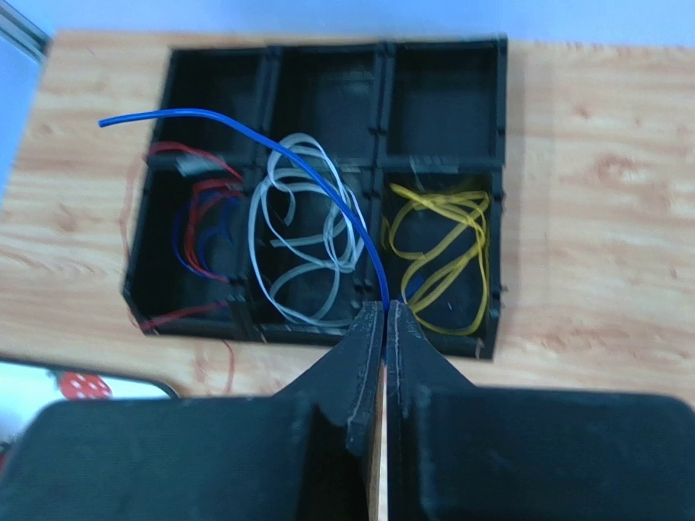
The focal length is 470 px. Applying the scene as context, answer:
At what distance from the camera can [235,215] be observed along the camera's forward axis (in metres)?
0.552

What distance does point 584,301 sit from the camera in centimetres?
45.0

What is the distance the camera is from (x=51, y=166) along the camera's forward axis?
0.628m

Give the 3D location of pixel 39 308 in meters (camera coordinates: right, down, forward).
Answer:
(-0.366, 0.058, 0.584)

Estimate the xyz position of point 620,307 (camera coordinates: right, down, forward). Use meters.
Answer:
(0.271, 0.047, 0.441)

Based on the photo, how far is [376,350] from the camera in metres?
0.102

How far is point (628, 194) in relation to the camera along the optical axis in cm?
46.3

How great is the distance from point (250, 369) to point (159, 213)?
192mm

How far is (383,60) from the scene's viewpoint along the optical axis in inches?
18.27

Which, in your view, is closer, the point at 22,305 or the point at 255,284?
the point at 255,284

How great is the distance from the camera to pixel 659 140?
46.7 centimetres

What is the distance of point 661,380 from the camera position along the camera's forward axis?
0.419 meters

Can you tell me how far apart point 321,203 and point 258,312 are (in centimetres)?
14.3

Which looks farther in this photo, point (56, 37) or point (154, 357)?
point (56, 37)

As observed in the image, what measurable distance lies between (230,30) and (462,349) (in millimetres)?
492

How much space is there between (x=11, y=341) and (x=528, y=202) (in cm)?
61.9

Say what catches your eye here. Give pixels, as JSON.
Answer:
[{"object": "blue cable", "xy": [286, 152]}]

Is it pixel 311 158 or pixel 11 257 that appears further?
pixel 11 257
